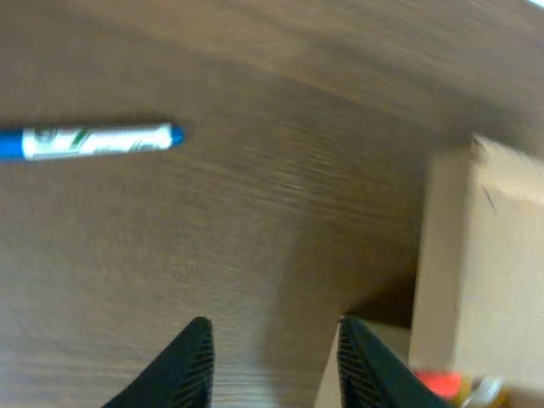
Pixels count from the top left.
<question>Compare the depth of the spot at (402, 219) and the spot at (476, 359). Which is farther?</question>
<answer>spot at (402, 219)</answer>
<question>Between the spot at (94, 117) and the spot at (530, 92), what's the distance? I need it in millimetres. No need to be exact. Just the number.</question>
<answer>394</answer>
<question>The spot at (530, 92) — depth? I need it in millimetres. No need to be exact. Just the number.</question>
<answer>353</answer>
<question>Seen from the camera, which is farther off, the spot at (460, 392) or the spot at (540, 185)?</question>
<answer>spot at (460, 392)</answer>
<question>From the camera, how far is the spot at (94, 117)? I need it in millimetres. No need to be exact. Just the number.</question>
<answer>263</answer>
<question>I want to know how far the spot at (32, 365) is from the camera. I need it in millimetres. No need to be exact. Just the number.</question>
<answer>261</answer>
